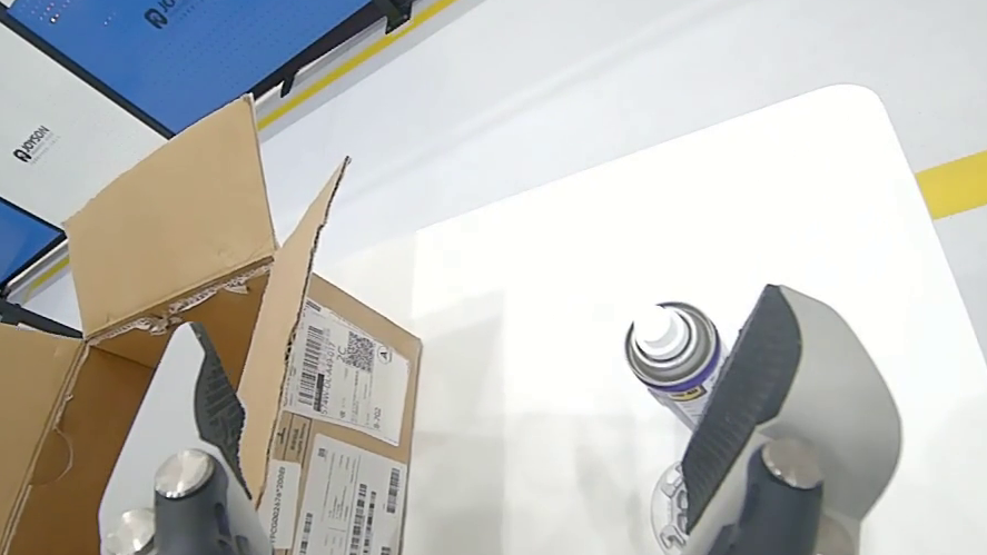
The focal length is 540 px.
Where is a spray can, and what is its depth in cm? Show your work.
Pixel: (670, 347)
Edges: (648, 391), (710, 320)
Size in the image = √((710 - 648)² + (391 - 320)²) = 94 px
True size ≈ 4.4 cm
Distance from the camera = focal length × true size / size in the image = 540 × 4.4 / 94 = 25.3 cm
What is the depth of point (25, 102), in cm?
261.7
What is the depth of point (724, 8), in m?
1.29
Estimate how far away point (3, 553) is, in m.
0.43
